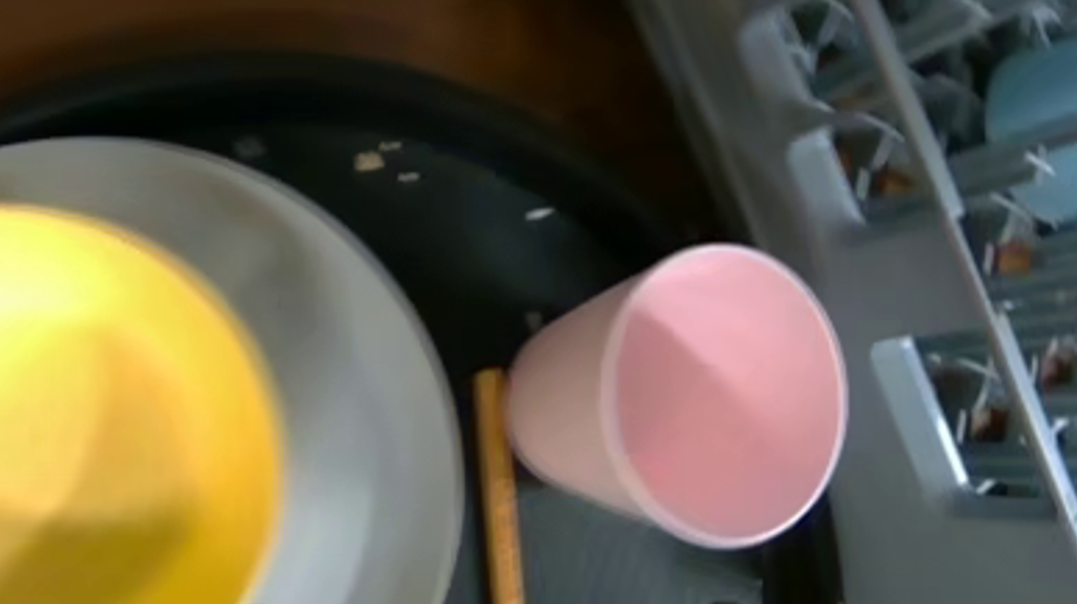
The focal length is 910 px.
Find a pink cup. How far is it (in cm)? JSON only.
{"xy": [677, 385], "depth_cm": 27.4}
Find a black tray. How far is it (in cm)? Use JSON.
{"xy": [491, 218], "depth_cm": 30.4}
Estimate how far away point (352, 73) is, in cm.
27.5
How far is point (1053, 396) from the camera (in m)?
0.376
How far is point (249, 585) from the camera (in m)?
0.210
